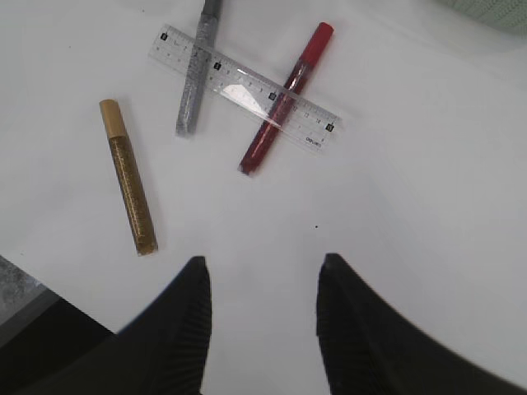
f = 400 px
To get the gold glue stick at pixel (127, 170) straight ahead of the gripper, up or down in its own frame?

down

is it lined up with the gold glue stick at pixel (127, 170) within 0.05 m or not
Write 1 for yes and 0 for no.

0

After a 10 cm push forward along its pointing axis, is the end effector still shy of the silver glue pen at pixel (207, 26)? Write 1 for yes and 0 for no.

1

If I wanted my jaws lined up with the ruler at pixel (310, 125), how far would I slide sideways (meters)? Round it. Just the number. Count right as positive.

0.04

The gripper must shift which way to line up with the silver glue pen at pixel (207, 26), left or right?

left

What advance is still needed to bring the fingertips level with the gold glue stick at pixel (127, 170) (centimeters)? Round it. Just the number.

20

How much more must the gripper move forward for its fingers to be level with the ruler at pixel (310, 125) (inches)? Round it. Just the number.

8

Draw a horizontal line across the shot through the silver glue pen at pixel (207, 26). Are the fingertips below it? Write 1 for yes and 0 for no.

1

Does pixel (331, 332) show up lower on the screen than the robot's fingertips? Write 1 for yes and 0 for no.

1

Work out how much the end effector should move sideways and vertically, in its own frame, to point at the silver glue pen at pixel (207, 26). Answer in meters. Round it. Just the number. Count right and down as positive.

[-0.04, -0.05]

